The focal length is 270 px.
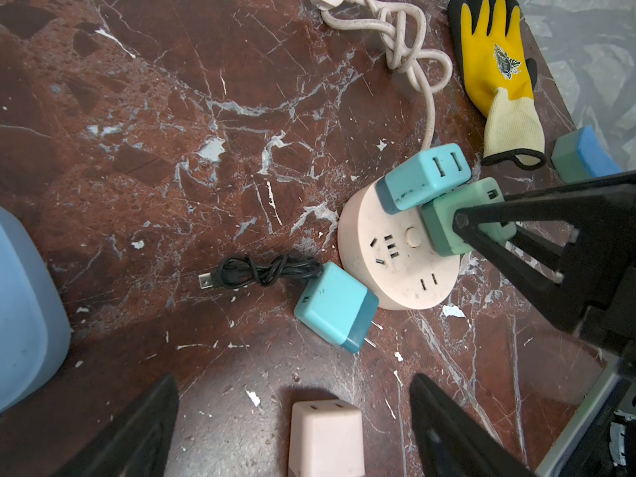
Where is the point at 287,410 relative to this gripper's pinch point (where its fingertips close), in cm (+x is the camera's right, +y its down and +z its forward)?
(-1.1, 5.4, 7.8)

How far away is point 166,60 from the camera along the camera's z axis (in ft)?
0.597

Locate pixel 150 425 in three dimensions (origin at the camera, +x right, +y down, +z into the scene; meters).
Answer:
(-0.049, 0.051, 0.074)

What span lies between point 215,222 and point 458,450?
160mm

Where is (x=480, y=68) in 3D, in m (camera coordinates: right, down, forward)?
(0.187, -0.186, 0.331)

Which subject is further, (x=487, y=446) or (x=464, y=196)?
(x=464, y=196)

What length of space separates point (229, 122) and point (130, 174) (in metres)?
0.077

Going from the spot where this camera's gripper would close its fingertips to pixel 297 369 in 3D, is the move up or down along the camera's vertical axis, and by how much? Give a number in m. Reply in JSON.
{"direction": "down", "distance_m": 0.033}

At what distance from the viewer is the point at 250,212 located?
7.39 inches

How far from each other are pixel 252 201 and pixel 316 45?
0.164 meters

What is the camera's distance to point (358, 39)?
0.916 feet

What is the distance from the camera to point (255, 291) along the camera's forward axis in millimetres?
178

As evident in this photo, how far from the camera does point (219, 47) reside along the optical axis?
0.203 metres

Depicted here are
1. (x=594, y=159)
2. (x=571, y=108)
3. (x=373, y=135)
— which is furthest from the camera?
(x=571, y=108)

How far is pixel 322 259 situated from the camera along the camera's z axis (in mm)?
207

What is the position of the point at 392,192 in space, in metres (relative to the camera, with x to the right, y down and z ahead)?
(0.051, -0.030, 0.194)

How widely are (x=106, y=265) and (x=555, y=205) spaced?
0.243 m

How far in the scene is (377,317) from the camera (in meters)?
0.219

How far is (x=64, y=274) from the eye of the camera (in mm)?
132

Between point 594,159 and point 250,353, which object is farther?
point 594,159

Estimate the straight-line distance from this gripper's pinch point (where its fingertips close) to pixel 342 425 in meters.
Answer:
0.088

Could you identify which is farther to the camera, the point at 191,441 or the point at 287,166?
the point at 287,166

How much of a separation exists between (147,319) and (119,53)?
0.167m

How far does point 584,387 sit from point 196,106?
0.471 meters

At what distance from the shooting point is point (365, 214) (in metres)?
0.198

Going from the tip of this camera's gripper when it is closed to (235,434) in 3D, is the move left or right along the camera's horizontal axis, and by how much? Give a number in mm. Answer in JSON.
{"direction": "left", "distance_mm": 41}

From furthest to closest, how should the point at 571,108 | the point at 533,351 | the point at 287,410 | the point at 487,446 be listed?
the point at 571,108
the point at 533,351
the point at 287,410
the point at 487,446
